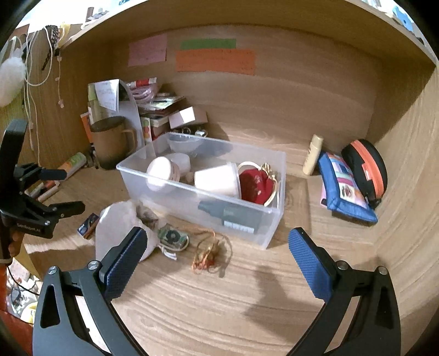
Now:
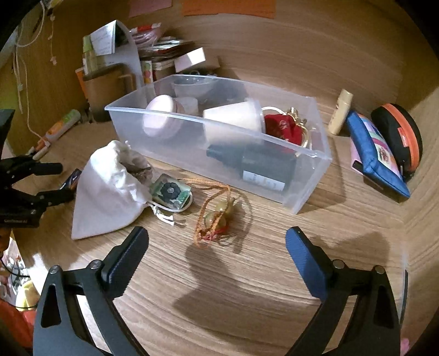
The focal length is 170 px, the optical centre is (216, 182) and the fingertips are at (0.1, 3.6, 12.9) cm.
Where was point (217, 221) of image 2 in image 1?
[206, 256]
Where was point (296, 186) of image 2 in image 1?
[263, 229]
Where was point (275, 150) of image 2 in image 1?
[246, 206]
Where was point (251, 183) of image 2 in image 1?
[231, 228]
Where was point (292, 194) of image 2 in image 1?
[261, 235]
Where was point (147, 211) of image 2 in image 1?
[157, 250]
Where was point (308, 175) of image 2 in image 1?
[270, 223]
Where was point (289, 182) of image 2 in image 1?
[258, 227]
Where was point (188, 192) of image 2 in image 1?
[186, 236]
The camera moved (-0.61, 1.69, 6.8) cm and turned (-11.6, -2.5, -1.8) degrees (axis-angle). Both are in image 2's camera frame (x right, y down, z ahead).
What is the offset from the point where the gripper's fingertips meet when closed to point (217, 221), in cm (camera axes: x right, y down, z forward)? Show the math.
Match in image 1: (206, 256)
Lens distortion: small
Corrected for the turn = (206, 256) rotated by (11.6, 2.5, 1.8) degrees = (212, 218)
Shift in x = 212 - 217 = -5 px, too small to triangulate
Depth ≈ 13.1 cm
Right of the camera = (x - centre x) * depth / focal length = (217 - 216) * 13.1 / 170 = 0.1 cm
Down from the camera = (y - centre y) * depth / focal length = (221 - 182) * 13.1 / 170 = 3.0 cm
Offset = (right, down, depth) - fingertips = (0.1, 3.0, 13.1) - (0.1, 3.6, 12.9) = (0.0, -0.6, 0.2) cm
Would the fingertips close on that exact spot? yes
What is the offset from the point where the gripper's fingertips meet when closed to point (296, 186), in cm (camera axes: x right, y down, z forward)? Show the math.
Match in image 1: (263, 229)
Lens distortion: too large to triangulate
Depth ≈ 14.0 cm
Right of the camera ≈ 7.1 cm
Down from the camera ≈ 0.3 cm
Offset = (right, down, depth) - fingertips = (7.1, 0.3, 14.0) - (0.1, 3.6, 12.9) = (7.0, -3.3, 1.1) cm
Would the fingertips close on that exact spot? no
